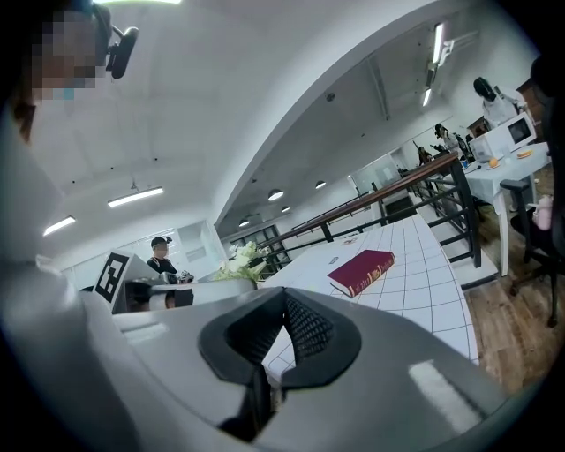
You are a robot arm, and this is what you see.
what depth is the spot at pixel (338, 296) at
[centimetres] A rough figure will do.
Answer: It's roughly 40 cm from the lens.
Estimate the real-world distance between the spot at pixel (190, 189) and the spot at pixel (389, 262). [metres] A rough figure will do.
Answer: 4.51 m or so.
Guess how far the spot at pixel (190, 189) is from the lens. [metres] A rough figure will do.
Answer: 3.40 m.
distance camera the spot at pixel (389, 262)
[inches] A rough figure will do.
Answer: Approximately 15 in.
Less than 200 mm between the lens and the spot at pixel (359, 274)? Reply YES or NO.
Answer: NO
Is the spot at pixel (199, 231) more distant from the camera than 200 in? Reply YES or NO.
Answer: NO
